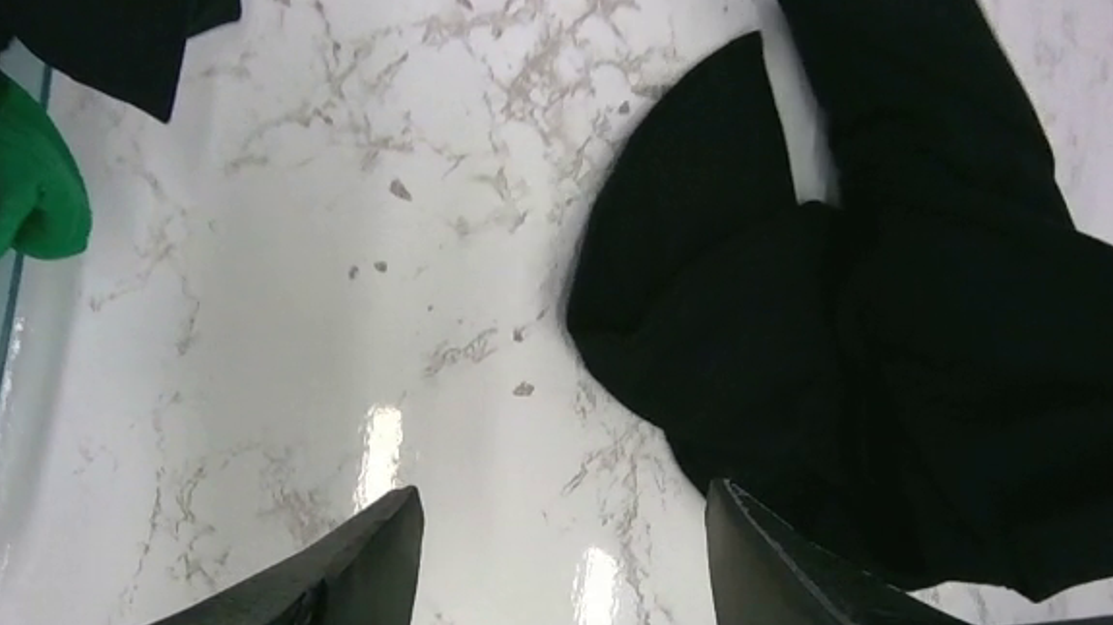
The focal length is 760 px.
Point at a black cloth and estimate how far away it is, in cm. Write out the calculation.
Pixel: (930, 372)
Edges: (709, 58), (1054, 593)
Apparent size = sqrt((1054 - 709)^2 + (593 - 58)^2) = 637 px
Real size ≈ 32.8 cm
Depth = focal length * real size / apparent size = 760 * 32.8 / 637 = 39.1 cm
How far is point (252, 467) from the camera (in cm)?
29.7
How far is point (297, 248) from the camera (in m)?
0.300
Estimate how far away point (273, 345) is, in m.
0.298
